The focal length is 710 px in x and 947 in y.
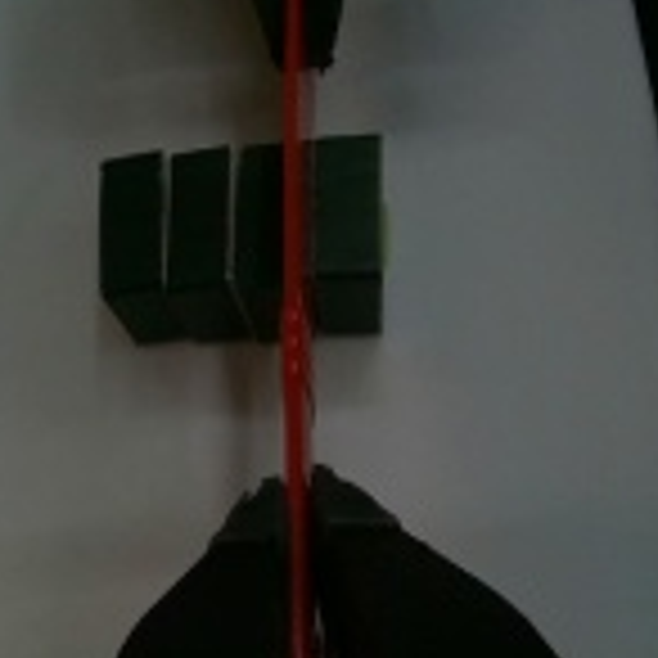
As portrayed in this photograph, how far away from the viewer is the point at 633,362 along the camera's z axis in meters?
0.226

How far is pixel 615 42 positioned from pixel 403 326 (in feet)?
0.351

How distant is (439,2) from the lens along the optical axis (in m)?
0.276

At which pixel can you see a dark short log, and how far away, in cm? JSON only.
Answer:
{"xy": [245, 236], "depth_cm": 21.1}

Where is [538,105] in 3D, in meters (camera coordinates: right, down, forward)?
(0.071, -0.056, 0.258)

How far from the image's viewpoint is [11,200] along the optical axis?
0.884ft

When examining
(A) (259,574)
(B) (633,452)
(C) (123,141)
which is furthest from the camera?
(C) (123,141)

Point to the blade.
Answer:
[295, 268]

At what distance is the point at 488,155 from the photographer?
9.99 inches

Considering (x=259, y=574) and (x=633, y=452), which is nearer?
(x=259, y=574)

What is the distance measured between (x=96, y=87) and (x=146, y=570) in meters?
0.148

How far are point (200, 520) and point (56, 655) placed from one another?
5.7cm

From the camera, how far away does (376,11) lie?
0.910ft

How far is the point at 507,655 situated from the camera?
0.254 ft

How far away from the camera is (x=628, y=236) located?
0.239 m

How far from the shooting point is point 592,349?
0.750 ft

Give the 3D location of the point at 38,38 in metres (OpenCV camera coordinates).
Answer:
(-0.121, -0.090, 0.292)

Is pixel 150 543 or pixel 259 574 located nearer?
pixel 259 574

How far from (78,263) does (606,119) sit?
7.39 inches
